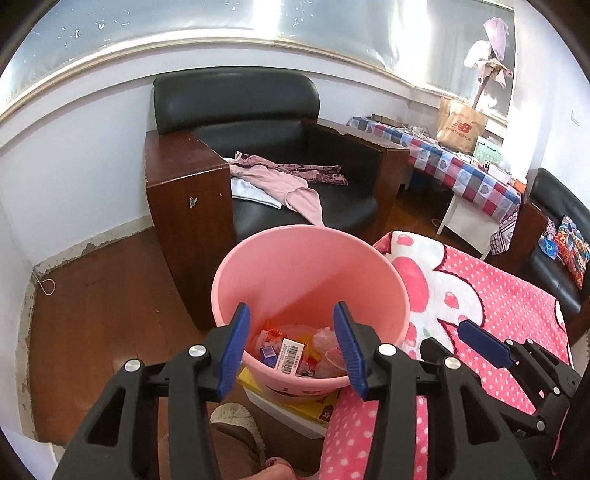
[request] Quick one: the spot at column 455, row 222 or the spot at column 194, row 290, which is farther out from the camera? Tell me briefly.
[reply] It's the spot at column 455, row 222.
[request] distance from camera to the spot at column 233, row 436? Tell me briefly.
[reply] Maybe 25.8 cm.
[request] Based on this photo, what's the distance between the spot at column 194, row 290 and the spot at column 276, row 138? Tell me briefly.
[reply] It's about 73.2 cm.
